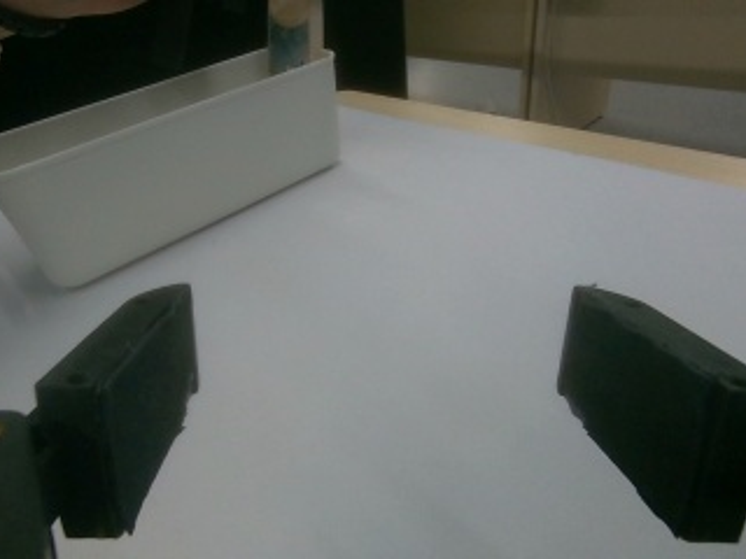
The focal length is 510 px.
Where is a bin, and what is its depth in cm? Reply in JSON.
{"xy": [164, 175], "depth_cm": 35.6}
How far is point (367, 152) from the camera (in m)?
0.48
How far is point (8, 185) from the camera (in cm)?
30.7
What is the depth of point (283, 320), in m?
0.30
